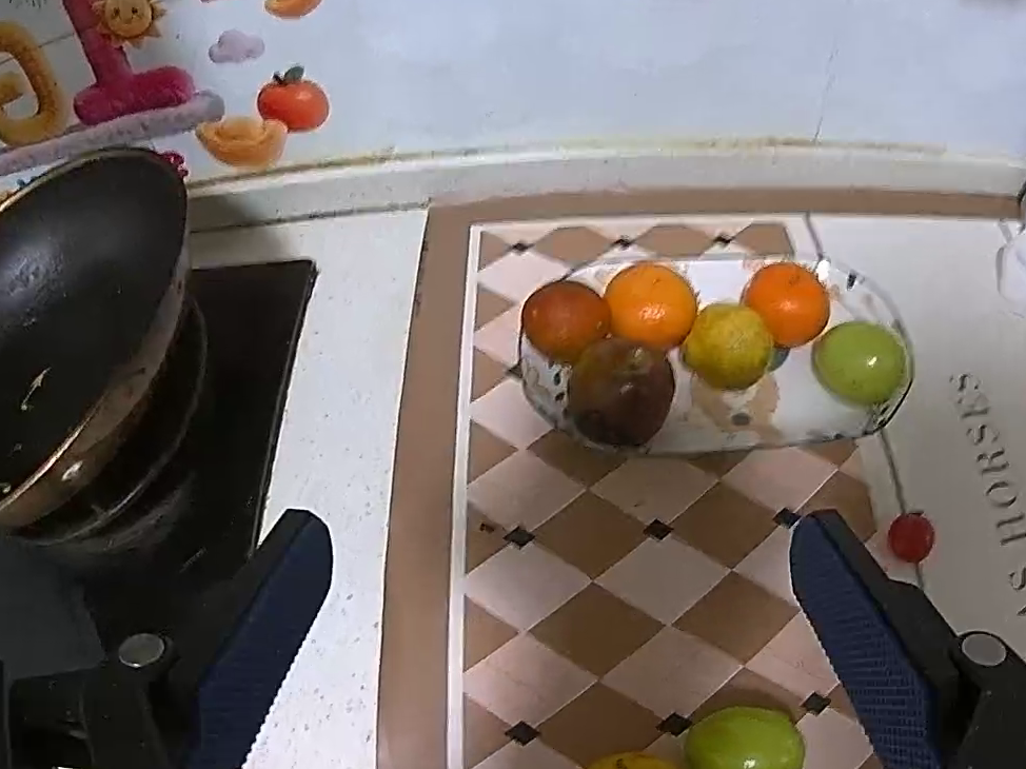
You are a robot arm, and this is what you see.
<question>If pixel rows were numbered from the bottom of the photo upward, which of the dark brown fruit at pixel (619, 397) or the green fruit at pixel (743, 753) would sit on a higher-numbered row?
a. the dark brown fruit b. the green fruit</question>
<answer>a</answer>
<question>Which side edge, right or left, could the green fruit at pixel (743, 753) reach only after the longer sideways trip?
a. right b. left</question>
<answer>b</answer>
